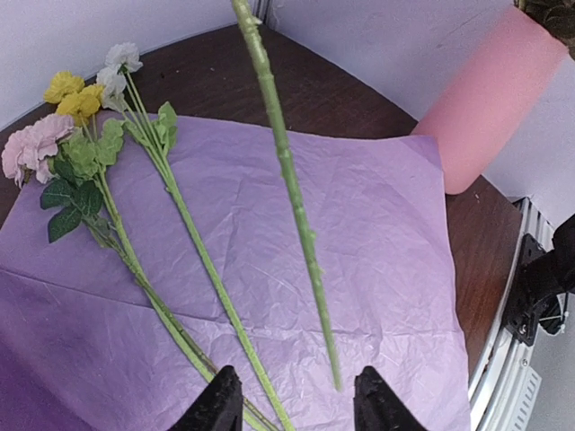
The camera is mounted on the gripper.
**Question:** If the image were rotated 180 degrees, which side would the pink bloom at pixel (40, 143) be on, left or right?
**Answer:** Right

**Question:** Which way should the pink bloom slide to get closer to the centre of the photo, right or left?
**Answer:** Right

